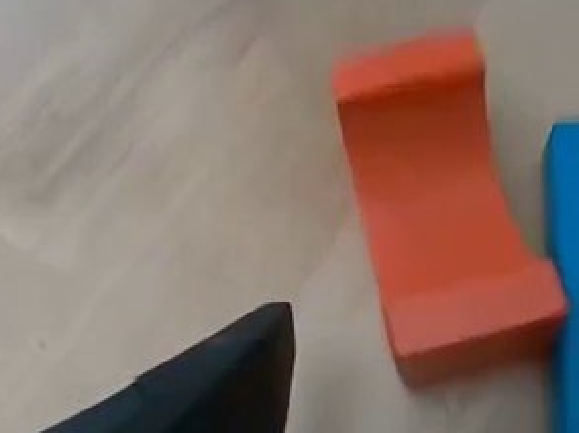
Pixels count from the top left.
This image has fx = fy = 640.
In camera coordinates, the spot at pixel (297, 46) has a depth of sixteen centimetres.
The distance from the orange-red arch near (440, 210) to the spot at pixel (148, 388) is seven centimetres.
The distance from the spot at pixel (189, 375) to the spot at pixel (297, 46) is eleven centimetres.
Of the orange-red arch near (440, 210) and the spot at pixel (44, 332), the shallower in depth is the orange-red arch near (440, 210).
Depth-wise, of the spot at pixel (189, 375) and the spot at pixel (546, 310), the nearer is the spot at pixel (189, 375).
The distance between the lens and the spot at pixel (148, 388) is eight centimetres.
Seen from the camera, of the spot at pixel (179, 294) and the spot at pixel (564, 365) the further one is the spot at pixel (179, 294).
